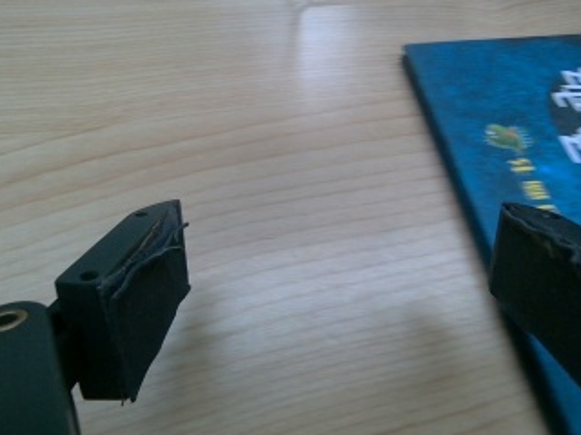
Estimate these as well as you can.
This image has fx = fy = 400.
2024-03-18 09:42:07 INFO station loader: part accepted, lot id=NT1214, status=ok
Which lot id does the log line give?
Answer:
Lot id NT1214
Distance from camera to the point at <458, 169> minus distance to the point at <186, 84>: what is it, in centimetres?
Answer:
That's about -2.1 centimeters.
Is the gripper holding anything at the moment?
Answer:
No, there is nothing between its two black fingers.
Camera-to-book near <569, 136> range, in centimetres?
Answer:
14.2 centimeters, roughly.
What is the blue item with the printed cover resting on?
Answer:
It is lying on a light wooden surface.
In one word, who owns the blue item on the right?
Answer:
Unknown
